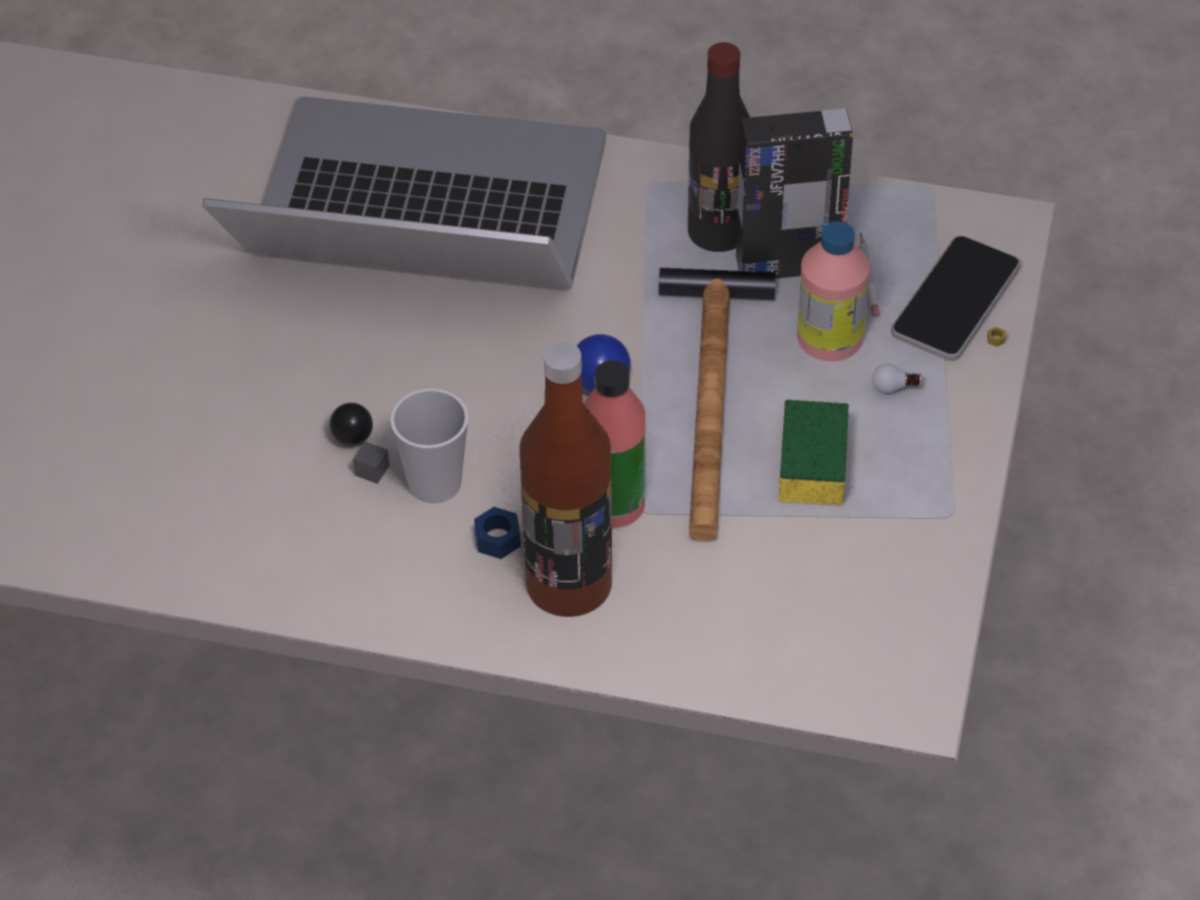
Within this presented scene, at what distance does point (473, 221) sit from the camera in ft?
9.244

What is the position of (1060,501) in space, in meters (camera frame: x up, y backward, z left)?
(-0.060, -3.410, -0.540)

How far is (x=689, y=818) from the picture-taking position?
10.295 feet

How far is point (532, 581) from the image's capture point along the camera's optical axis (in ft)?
8.260

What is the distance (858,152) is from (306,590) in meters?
1.457

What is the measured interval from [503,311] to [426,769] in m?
0.647

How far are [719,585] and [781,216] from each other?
0.380 metres

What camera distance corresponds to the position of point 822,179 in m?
2.683

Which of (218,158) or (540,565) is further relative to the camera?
(218,158)

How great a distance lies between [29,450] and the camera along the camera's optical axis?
8.716ft

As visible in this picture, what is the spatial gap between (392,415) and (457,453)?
66mm

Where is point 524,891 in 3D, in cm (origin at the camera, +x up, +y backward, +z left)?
(-46.8, -308.2, 8.0)

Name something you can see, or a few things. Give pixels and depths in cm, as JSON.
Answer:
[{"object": "bottle", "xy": [622, 437], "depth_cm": 249.7}, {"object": "nut", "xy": [493, 523], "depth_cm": 258.6}]

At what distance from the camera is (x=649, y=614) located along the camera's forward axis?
8.307 feet

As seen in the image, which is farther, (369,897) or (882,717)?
(369,897)

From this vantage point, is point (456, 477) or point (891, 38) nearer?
point (456, 477)

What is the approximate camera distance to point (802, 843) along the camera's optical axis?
10.225 feet

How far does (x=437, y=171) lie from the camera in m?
2.861
